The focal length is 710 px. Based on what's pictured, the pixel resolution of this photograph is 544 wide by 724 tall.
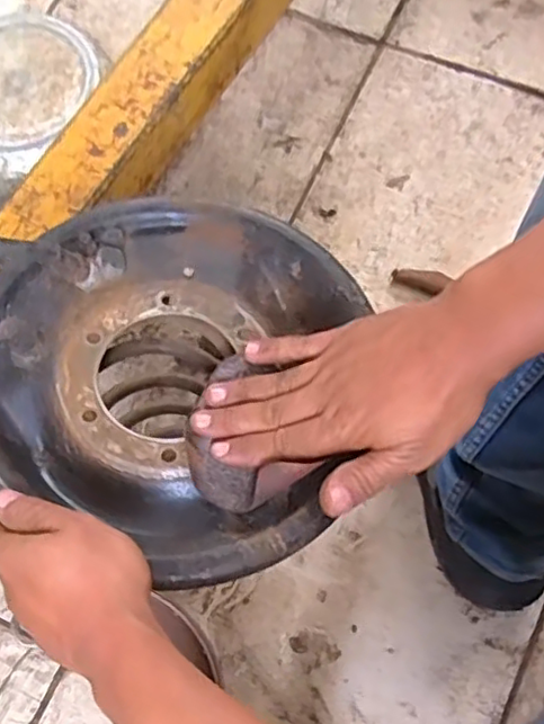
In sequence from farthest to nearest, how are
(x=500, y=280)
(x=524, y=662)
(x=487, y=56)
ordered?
(x=487, y=56) → (x=524, y=662) → (x=500, y=280)

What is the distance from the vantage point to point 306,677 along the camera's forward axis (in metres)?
0.656

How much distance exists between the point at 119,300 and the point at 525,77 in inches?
26.80

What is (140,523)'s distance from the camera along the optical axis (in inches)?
16.10

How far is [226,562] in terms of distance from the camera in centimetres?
38.3

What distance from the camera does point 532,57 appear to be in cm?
95.6

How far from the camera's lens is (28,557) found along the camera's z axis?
0.347m

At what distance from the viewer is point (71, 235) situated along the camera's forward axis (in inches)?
19.39

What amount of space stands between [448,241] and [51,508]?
0.609 metres

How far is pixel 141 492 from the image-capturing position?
1.381 feet

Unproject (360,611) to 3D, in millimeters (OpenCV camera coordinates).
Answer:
(88, 250, 685)

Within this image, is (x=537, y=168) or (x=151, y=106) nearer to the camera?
(x=151, y=106)

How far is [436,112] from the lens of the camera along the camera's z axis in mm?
924

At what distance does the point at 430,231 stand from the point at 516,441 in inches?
14.25

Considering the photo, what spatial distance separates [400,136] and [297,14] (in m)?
0.209

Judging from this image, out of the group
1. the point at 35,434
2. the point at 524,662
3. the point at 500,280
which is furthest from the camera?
the point at 524,662

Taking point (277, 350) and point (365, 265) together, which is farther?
point (365, 265)

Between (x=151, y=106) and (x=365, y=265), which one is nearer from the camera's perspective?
(x=151, y=106)

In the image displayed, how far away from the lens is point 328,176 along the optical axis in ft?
2.913

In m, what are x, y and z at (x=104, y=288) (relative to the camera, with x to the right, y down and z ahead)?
(-0.113, -0.046, 0.480)

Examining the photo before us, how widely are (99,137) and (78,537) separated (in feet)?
1.476

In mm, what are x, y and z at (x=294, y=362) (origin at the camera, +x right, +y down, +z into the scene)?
(12, 3, 441)

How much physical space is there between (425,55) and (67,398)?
70.9 centimetres
